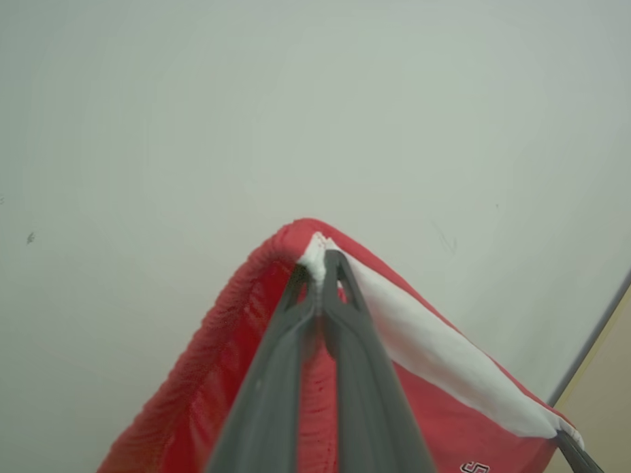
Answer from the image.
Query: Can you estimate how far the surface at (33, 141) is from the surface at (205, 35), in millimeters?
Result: 162mm
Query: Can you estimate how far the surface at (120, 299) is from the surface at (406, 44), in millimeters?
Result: 397mm
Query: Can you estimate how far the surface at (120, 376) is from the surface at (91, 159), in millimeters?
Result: 204mm
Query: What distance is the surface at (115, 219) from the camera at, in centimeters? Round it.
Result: 28cm
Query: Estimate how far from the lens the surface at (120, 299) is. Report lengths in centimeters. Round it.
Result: 29cm
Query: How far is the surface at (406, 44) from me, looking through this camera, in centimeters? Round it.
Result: 37cm
